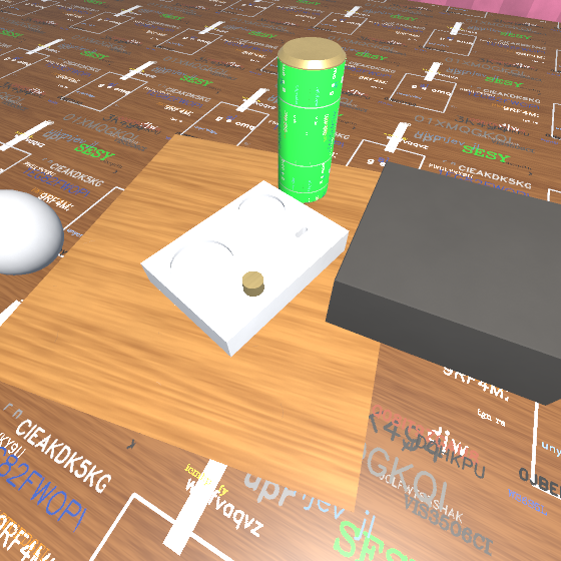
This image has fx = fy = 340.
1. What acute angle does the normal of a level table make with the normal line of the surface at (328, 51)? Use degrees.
0
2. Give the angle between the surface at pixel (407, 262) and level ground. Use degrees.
0
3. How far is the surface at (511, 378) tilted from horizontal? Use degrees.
90
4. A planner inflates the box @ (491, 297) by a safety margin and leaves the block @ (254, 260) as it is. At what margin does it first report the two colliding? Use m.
0.009
